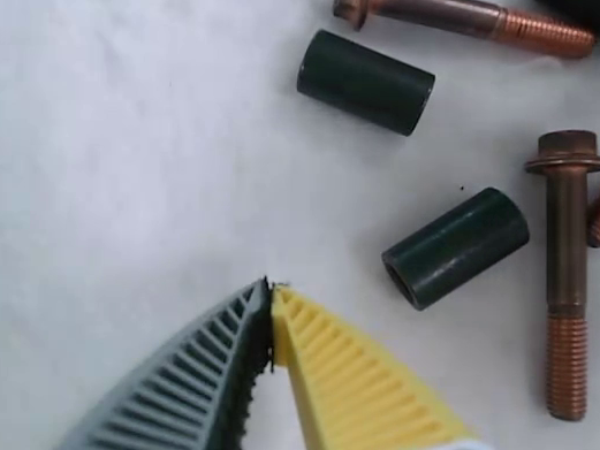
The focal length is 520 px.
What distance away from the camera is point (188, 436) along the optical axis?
8.7 centimetres

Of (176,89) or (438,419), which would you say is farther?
(176,89)

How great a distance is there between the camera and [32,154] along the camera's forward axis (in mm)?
170

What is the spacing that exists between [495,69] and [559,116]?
0.077 ft

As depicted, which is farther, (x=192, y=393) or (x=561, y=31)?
(x=561, y=31)

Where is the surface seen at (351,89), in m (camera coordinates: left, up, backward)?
(-0.015, 0.038, -0.145)

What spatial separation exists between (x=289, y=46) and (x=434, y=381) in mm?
112

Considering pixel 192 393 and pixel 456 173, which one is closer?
pixel 192 393

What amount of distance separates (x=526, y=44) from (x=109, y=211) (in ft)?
0.448

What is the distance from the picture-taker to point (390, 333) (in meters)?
0.152

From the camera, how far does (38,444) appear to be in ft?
0.517

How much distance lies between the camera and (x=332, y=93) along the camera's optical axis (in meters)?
0.149

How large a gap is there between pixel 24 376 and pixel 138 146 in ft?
0.256

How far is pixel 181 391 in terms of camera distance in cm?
9.5

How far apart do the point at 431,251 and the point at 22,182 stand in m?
0.129

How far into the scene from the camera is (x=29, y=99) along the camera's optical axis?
0.172 m

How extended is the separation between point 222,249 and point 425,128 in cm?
7.2

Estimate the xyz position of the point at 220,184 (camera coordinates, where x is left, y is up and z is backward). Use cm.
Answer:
(2.5, 1.3, -16.2)

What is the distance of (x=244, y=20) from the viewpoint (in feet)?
0.555

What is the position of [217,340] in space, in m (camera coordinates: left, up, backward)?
(0.018, -0.025, -0.113)

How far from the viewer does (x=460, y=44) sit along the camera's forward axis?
0.158 metres
